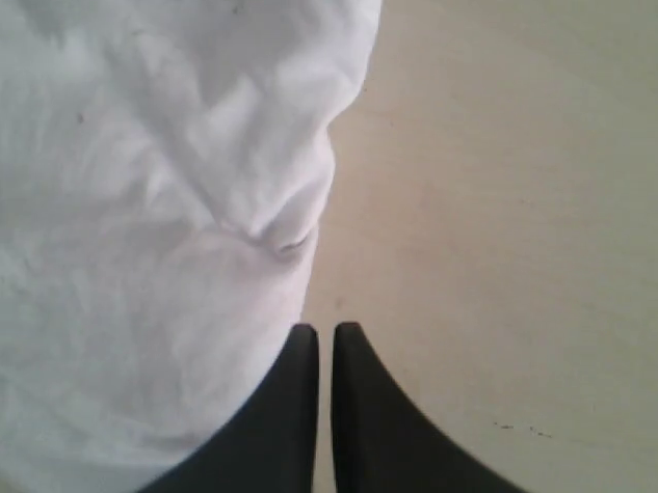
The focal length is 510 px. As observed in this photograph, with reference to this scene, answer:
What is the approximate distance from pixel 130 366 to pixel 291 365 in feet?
0.559

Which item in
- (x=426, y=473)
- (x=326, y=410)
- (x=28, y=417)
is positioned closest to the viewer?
(x=426, y=473)

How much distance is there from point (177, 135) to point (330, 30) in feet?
0.249

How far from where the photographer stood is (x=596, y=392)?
0.711 ft

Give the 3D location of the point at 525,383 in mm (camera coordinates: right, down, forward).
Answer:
(82, 57, 220)

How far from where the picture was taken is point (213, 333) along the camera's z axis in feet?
0.763

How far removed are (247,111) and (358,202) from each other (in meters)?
0.059

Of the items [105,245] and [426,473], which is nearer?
[426,473]

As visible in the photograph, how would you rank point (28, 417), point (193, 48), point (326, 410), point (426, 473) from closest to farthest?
point (426, 473)
point (326, 410)
point (193, 48)
point (28, 417)

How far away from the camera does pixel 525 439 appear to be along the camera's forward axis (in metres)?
0.223

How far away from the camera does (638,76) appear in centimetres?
19.5

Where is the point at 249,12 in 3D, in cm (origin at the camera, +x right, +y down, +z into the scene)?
(-2.8, -8.3, 17.9)

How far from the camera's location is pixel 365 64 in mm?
177

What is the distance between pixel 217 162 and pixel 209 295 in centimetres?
6.0

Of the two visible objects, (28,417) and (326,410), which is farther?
(28,417)

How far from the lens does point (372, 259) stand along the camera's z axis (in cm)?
21.9

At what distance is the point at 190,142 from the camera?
20.7 centimetres

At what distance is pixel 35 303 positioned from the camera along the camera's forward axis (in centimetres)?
24.0

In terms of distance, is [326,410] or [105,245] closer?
[326,410]

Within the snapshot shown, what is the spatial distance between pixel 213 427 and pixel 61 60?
0.168 meters

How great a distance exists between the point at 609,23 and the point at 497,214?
8.3cm

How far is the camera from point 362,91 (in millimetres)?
208

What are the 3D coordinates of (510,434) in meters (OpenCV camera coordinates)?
(0.077, 0.080, 0.224)
